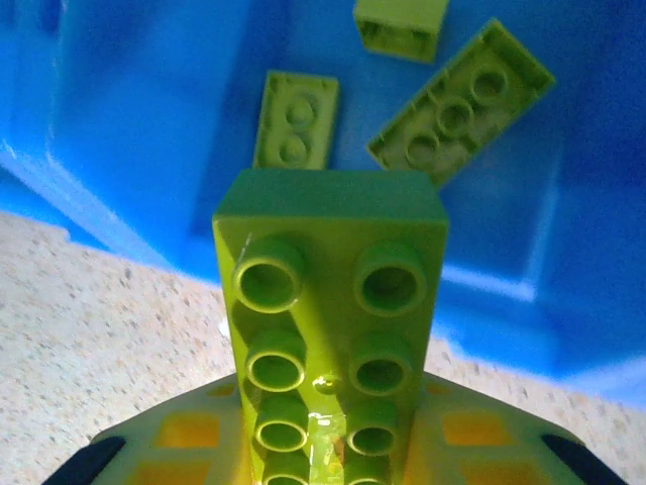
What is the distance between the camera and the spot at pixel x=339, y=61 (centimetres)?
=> Estimated at 17 centimetres.
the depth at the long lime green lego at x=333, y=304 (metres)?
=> Its depth is about 0.06 metres.
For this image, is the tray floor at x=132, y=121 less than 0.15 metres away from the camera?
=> Yep.
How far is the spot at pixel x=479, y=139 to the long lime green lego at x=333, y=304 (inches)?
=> Roughly 4 inches.
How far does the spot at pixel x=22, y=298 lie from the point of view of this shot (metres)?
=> Maybe 0.23 metres.
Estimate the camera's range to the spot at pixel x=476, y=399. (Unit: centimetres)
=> Its depth is about 7 centimetres.
